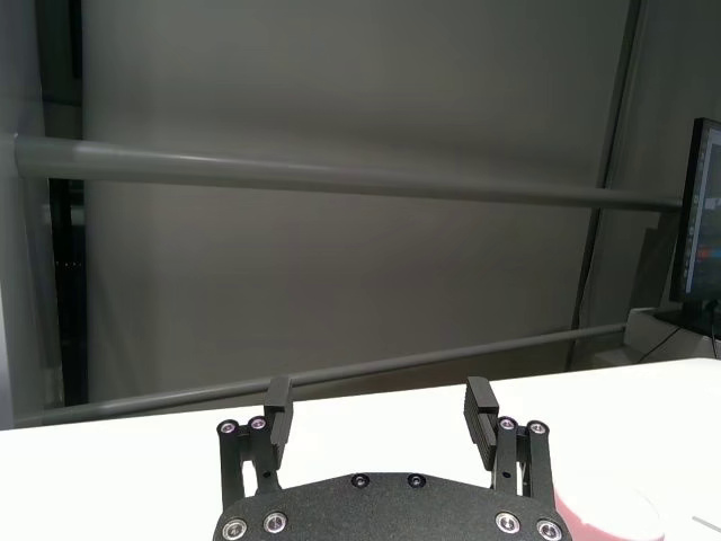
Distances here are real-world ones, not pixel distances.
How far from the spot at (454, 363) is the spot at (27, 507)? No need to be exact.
I'd say 39 in.
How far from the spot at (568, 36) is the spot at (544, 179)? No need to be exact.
I'd say 14 in.
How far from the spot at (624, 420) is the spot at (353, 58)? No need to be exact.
I'd say 30 in.
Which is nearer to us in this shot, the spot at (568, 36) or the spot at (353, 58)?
The spot at (353, 58), it seems.
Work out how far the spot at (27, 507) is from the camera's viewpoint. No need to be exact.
Approximately 11 in.
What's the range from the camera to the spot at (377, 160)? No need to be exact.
37 in, roughly.
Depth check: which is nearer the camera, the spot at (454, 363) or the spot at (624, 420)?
It looks like the spot at (624, 420) is nearer.
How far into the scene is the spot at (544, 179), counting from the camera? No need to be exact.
About 46 in from the camera.
